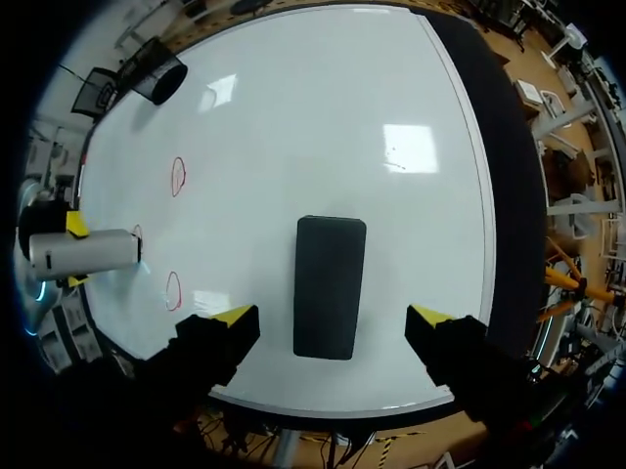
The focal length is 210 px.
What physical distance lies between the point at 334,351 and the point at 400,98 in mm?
239

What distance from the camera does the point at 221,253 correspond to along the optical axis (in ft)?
0.613

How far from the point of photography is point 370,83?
0.168 metres

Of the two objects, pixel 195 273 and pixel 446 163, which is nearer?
pixel 446 163

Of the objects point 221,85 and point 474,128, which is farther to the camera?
point 221,85

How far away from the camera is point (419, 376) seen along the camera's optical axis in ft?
0.565

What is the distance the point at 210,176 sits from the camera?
186 millimetres

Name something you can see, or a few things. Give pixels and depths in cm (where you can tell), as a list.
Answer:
- eraser (331,284): 13.6 cm
- probe (83,251)

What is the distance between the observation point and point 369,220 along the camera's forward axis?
0.173 meters

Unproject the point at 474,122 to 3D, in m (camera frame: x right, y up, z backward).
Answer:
(0.164, 0.125, -0.158)

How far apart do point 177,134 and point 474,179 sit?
0.350 m

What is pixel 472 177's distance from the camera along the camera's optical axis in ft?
0.530

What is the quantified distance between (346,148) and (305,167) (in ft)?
0.135

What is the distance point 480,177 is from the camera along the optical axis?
0.161 meters

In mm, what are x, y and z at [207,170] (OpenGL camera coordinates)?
(-127, 69, -186)

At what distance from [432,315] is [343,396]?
178 millimetres

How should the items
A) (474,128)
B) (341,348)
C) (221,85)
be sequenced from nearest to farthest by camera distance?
1. (341,348)
2. (474,128)
3. (221,85)

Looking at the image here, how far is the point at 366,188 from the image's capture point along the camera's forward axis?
0.172 m
